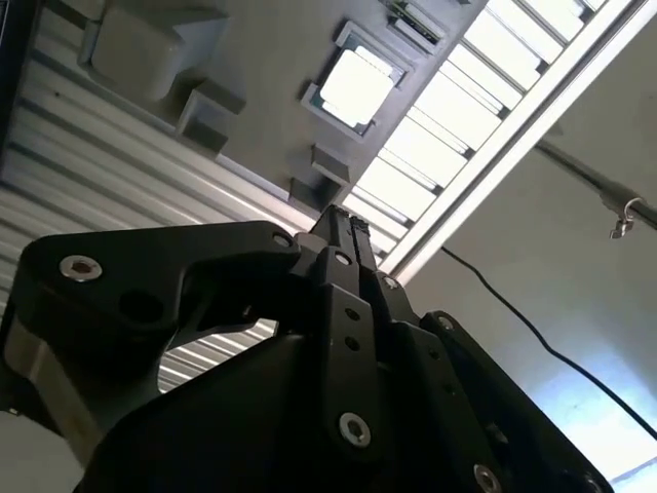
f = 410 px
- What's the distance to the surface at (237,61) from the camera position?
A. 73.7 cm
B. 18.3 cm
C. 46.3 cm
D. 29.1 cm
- D
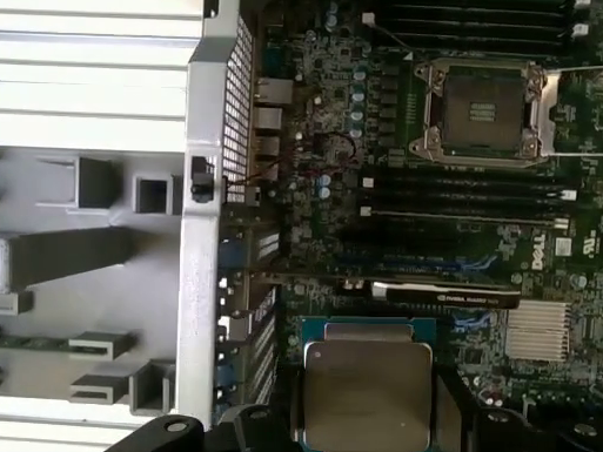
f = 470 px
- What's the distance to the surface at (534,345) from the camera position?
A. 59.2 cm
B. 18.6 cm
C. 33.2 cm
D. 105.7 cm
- C
